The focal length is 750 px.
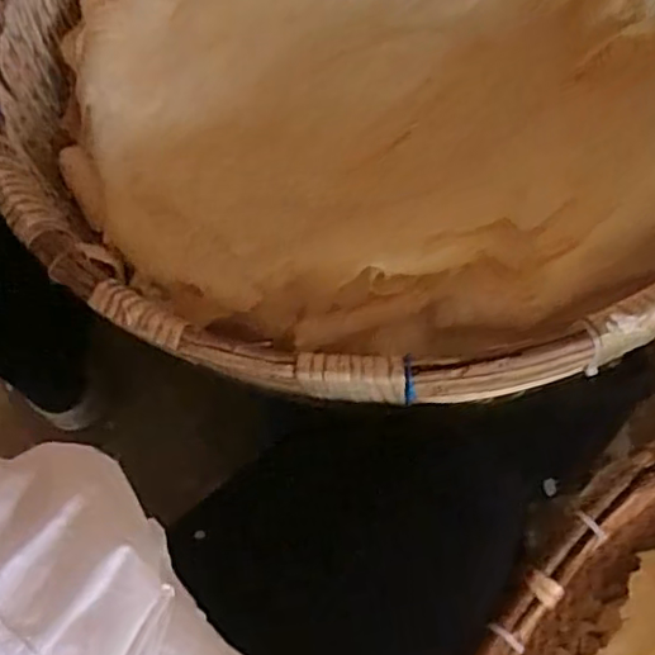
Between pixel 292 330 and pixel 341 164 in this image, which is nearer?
pixel 292 330

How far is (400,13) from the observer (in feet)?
2.553

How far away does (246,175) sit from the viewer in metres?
0.706

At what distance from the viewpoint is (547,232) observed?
584 mm

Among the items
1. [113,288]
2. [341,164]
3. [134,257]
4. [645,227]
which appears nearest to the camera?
[113,288]

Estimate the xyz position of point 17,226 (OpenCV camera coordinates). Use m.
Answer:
(-0.213, -0.070, 0.519)

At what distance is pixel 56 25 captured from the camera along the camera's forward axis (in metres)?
0.747

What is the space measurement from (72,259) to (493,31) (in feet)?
1.570

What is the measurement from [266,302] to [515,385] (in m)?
0.211

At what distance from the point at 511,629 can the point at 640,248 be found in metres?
0.301

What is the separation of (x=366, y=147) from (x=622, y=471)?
1.282 feet

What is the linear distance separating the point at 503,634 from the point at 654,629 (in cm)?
11.8

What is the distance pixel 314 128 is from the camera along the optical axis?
74.4 cm

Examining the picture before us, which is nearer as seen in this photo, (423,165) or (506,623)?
(506,623)

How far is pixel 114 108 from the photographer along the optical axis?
701 mm

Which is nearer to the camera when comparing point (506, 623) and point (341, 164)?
point (506, 623)

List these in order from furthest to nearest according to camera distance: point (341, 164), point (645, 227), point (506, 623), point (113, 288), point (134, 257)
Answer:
point (341, 164) → point (134, 257) → point (645, 227) → point (113, 288) → point (506, 623)

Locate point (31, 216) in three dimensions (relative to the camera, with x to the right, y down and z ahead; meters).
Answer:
(-0.203, -0.077, 0.518)

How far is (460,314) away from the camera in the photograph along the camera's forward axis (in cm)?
54.8

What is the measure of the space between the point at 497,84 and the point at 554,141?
10.0 centimetres

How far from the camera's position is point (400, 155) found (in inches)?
27.55

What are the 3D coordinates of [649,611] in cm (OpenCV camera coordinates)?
(20.1, 17.6, 46.4)

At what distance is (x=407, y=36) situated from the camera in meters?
0.771
